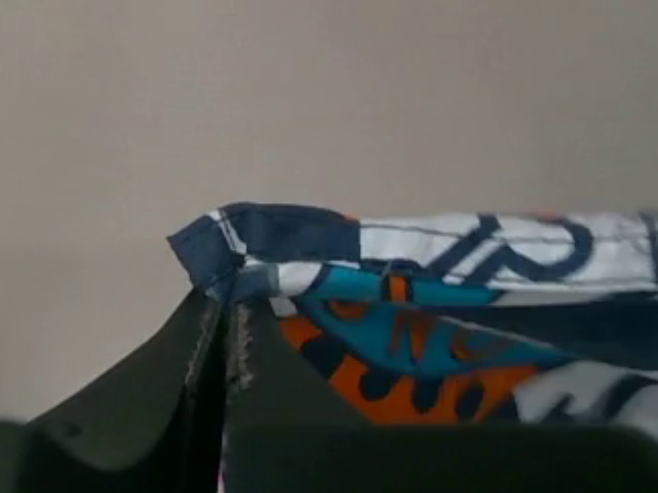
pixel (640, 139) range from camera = 37.1 cm
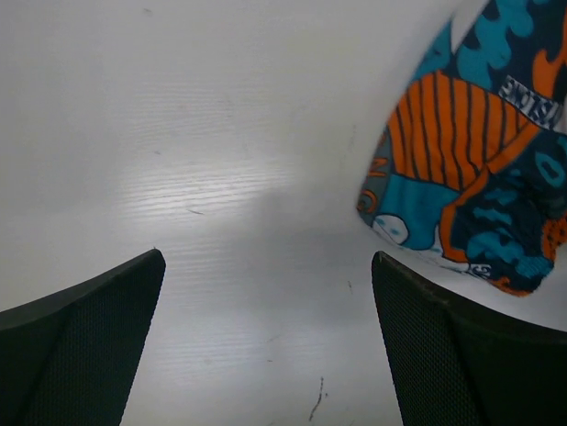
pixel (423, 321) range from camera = 9.4 cm
